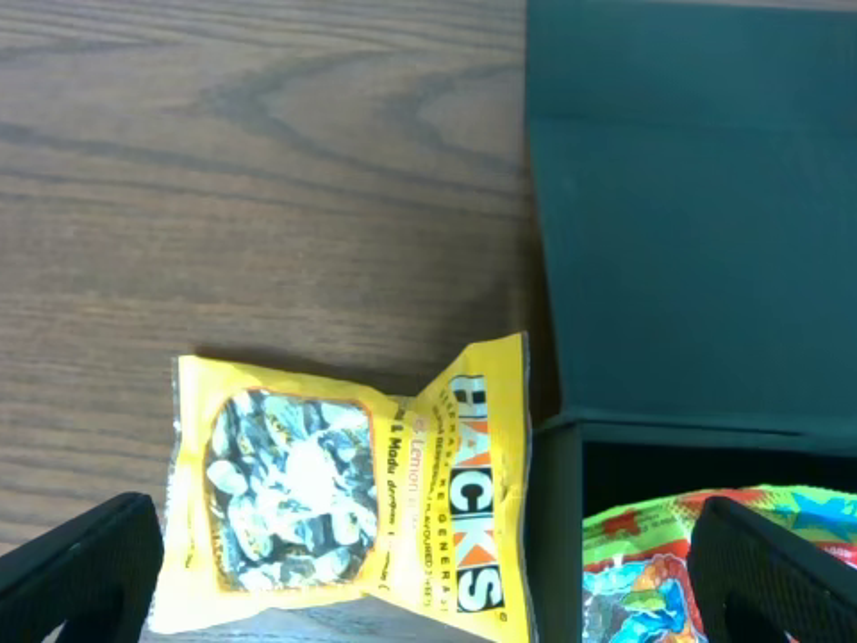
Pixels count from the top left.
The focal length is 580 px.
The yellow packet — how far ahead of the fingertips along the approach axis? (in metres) 0.104
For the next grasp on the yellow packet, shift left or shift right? left
